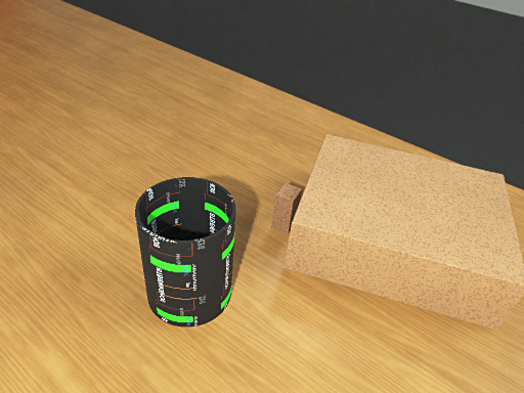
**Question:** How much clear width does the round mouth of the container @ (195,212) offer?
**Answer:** About 0.075 metres.

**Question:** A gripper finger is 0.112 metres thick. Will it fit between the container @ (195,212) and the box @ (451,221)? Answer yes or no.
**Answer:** No.

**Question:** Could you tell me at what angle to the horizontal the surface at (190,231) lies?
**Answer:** About 90°.

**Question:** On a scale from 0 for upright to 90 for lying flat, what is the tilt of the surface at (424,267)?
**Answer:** About 0°.

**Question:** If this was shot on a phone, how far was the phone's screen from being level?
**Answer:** About 50°.

